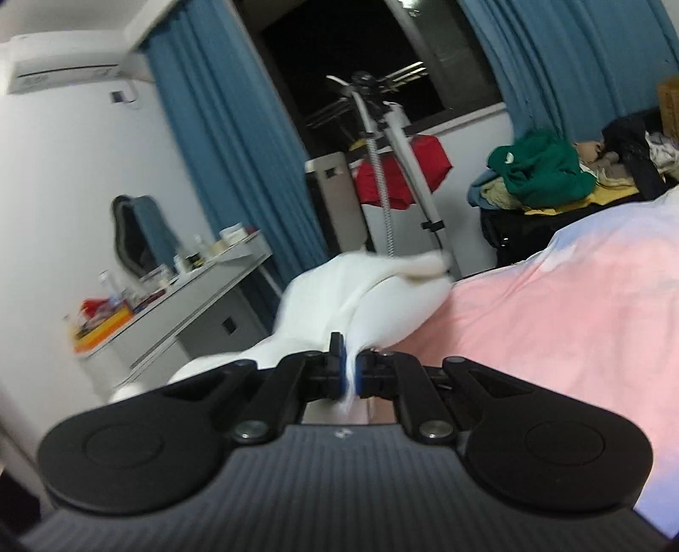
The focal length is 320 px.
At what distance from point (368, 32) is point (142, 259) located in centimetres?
179.4

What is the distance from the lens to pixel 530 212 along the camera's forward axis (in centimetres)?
101.3

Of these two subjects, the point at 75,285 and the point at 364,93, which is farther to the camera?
the point at 75,285

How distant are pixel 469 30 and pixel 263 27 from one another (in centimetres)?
128.8

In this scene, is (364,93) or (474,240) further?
(474,240)

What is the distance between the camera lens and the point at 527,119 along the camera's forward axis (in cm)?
119.3

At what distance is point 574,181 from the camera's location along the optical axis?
88.8cm

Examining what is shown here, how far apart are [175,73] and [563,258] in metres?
2.375

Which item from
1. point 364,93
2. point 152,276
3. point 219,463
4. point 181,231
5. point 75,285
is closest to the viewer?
point 219,463

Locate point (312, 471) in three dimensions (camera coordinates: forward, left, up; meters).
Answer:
(0.046, 0.006, -0.035)

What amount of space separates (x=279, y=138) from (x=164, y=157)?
0.833 meters

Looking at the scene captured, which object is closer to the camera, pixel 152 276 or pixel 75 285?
pixel 75 285

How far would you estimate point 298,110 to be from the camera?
1.741 metres

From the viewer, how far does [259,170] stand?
5.846 ft

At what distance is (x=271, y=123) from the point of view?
1642 millimetres

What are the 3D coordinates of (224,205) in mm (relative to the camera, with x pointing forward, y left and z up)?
(1952, 801, 397)

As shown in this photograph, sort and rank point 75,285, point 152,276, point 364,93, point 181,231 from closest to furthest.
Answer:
point 364,93 < point 75,285 < point 152,276 < point 181,231

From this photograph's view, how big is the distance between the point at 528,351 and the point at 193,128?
85.77 inches

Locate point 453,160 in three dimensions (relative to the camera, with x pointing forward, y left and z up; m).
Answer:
(1.482, -0.540, 0.531)

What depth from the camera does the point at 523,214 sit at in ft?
3.445

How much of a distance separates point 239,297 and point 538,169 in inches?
74.24

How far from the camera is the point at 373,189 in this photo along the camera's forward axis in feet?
4.106

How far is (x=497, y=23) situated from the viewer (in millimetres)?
1025
